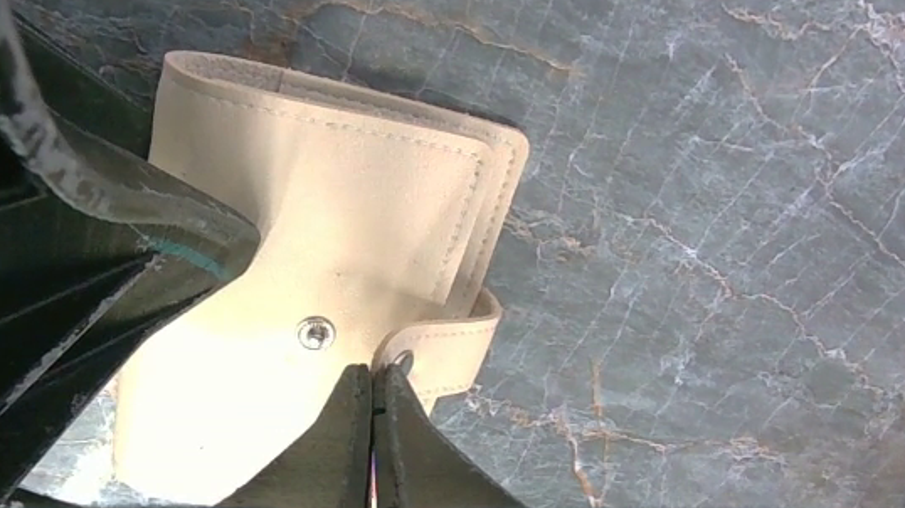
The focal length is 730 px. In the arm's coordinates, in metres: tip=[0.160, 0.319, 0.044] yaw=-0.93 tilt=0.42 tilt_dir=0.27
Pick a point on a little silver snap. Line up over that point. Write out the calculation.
Little silver snap: pixel (313, 335)
Going straight down, the gripper lands at: (362, 334)
Offset right in the image ≈ -0.011 m
Offset up in the image ≈ 0.001 m
Image right, in the arm's axes = (cos(yaw), sin(yaw)) = (cos(-0.93), sin(-0.93)) = (0.598, -0.802)
Image up, in the arm's axes = (-sin(yaw), cos(yaw)) = (0.802, 0.598)
Move = offset right × image right + offset up × image up = -0.011 × (0.598, -0.802) + 0.001 × (0.802, 0.598) = (-0.006, 0.009) m
Target = tip + move = (0.160, 0.319) + (-0.006, 0.009) = (0.154, 0.328) m
Length of the move = √((-0.006)² + 0.009²) = 0.011 m
Already lined up (within 0.02 m)? 0.011 < 0.02, so yes
